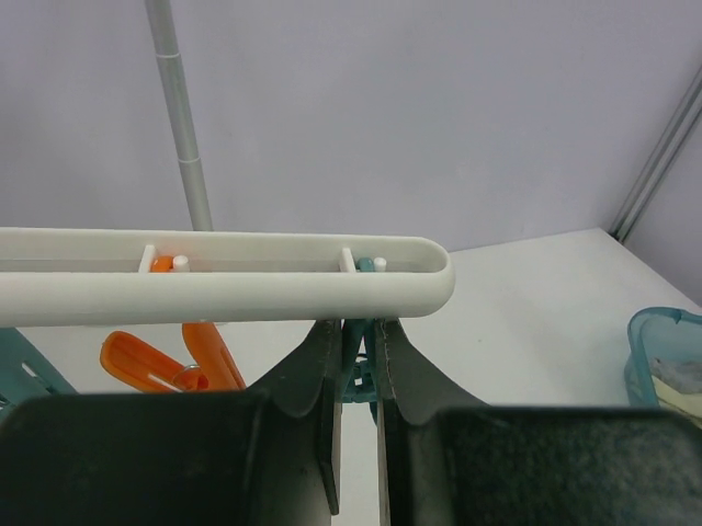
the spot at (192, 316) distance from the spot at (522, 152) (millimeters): 694
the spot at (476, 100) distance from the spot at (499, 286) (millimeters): 303
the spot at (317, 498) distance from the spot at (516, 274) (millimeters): 737
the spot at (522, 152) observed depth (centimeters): 69.1
